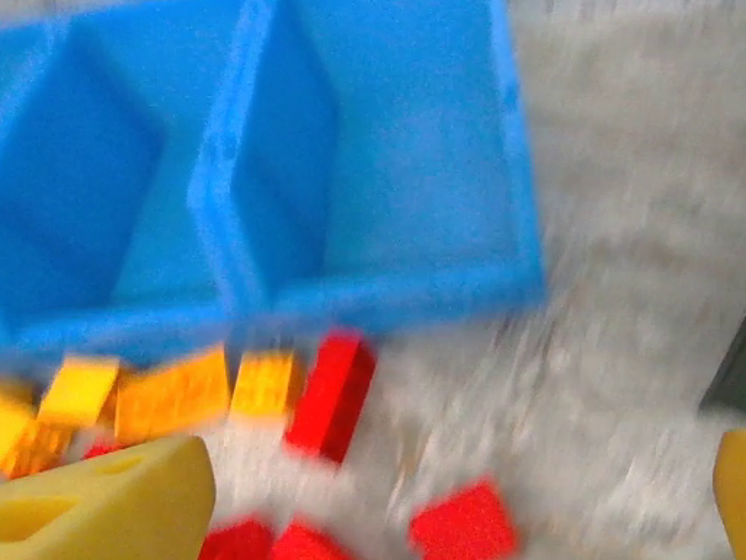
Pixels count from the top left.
Can you tell me the distance from the gripper's fingers to the yellow lego at (176, 397)? Give it in centimeters. Reply in plain English.
My estimate: 27.3 cm.
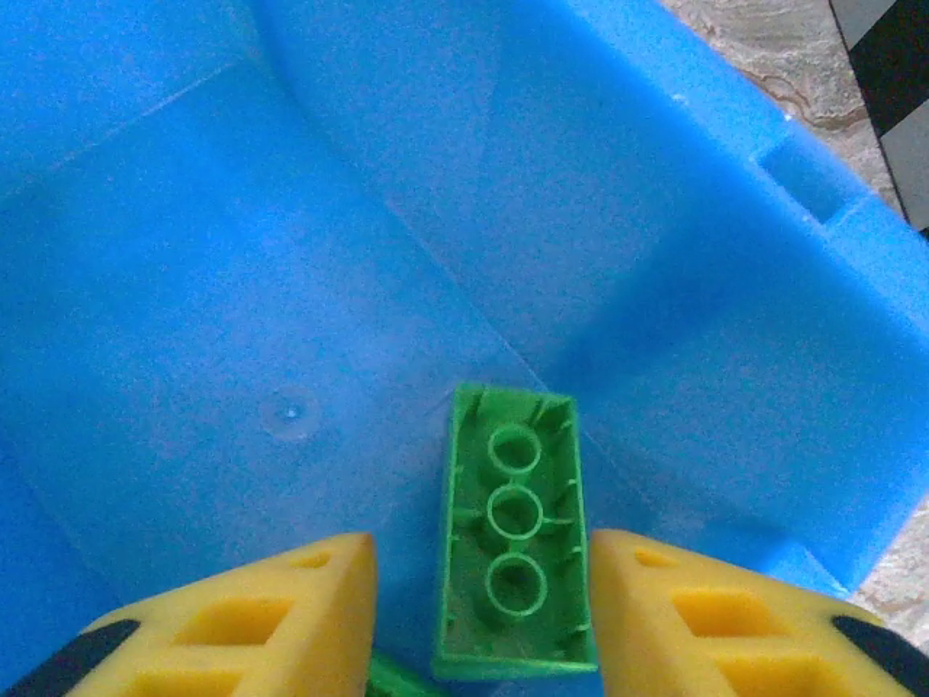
Can you tell me the distance from the gripper's fingers to the green brick at (514, 609)? Give it in centimeters. Reply in plain English.
My estimate: 3.1 cm.
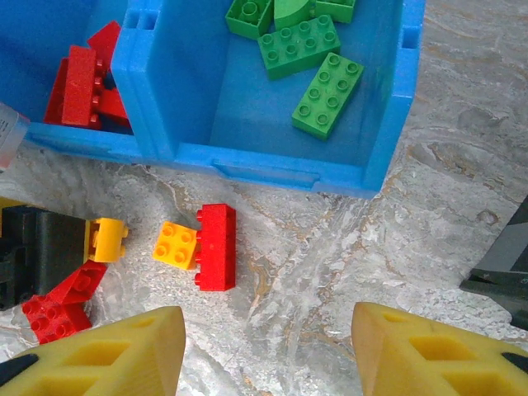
Can you tell me the distance from the gripper's fingers to the small yellow brick at (175, 247)? Give it in centimeters. Reply in plain English.
My estimate: 17.4 cm.
